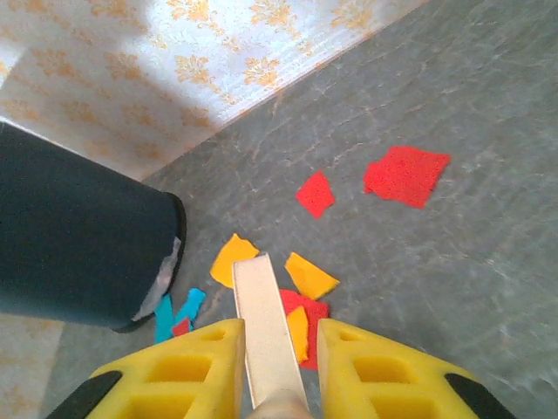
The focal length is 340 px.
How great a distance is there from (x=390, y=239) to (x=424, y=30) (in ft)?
0.757

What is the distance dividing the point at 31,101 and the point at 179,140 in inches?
8.72

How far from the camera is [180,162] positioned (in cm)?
59.9

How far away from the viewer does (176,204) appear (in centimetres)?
52.9

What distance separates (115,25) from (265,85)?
0.649ft

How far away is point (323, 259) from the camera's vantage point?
0.331m

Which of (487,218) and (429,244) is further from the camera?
(429,244)

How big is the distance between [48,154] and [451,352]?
0.460 meters

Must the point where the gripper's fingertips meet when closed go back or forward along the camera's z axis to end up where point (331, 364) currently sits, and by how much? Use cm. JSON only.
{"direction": "back", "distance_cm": 2.3}

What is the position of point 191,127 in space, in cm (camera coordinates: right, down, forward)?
(-15.2, -13.1, 56.8)

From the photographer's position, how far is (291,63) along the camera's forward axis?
451mm

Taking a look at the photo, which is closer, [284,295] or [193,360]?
[193,360]

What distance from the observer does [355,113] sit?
376 millimetres

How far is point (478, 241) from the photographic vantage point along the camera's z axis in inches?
9.81

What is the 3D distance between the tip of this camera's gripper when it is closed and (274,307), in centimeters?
7.3

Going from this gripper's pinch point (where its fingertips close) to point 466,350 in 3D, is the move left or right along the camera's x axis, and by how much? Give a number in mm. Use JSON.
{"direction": "right", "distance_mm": 125}

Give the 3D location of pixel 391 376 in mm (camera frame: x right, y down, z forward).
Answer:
(24, 37, 73)

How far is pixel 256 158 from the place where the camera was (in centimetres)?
46.1

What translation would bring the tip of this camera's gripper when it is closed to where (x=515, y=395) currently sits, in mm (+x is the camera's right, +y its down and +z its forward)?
(141, 79, 111)

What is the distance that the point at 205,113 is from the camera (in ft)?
1.763

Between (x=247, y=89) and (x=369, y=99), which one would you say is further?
(x=247, y=89)

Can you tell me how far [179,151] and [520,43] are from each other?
504mm

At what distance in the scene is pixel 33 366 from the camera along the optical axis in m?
0.634

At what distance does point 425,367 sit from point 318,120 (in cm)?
37.0

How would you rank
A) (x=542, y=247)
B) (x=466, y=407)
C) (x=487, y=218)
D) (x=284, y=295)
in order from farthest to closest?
(x=284, y=295), (x=487, y=218), (x=542, y=247), (x=466, y=407)

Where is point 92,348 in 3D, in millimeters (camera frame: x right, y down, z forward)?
(-313, 234, 557)

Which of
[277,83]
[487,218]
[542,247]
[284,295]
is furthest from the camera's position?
[277,83]
